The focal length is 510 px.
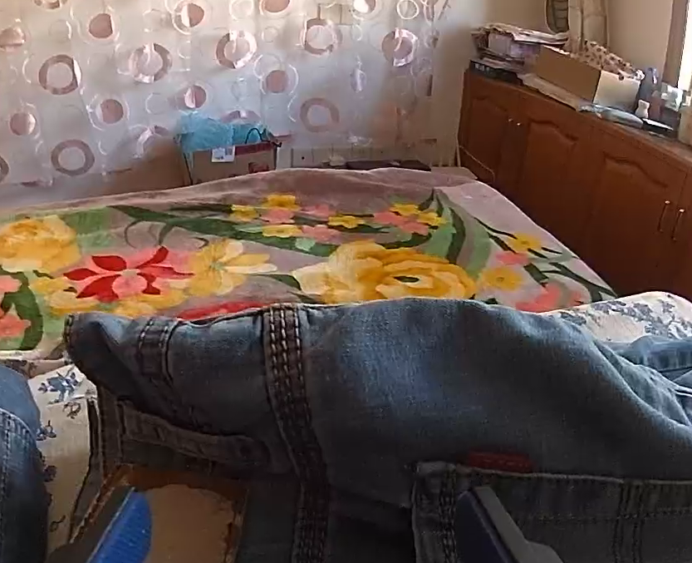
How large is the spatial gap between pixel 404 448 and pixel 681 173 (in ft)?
4.827

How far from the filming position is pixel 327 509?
0.495ft

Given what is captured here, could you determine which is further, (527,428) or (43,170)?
(43,170)

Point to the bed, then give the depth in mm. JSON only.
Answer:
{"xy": [228, 249], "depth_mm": 969}

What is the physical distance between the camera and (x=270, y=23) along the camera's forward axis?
1.691 m

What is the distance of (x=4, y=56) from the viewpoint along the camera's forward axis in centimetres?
134.0

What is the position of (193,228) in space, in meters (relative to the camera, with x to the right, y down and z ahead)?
(-0.315, -0.116, 1.032)

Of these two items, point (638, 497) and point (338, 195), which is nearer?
point (638, 497)

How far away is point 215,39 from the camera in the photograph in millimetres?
1653

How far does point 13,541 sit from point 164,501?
0.205 ft

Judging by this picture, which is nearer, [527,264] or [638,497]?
[638,497]

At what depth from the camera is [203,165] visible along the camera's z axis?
1.652 meters

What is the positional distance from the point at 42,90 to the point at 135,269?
109.4 centimetres

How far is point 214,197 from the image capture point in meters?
1.142

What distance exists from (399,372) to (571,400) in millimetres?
56

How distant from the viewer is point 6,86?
4.579 feet

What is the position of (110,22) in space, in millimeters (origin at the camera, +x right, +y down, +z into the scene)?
(-767, -921, 1456)

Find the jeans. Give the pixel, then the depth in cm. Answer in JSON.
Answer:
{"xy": [327, 556], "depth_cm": 14.0}

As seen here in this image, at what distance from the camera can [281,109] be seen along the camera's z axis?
186.0cm
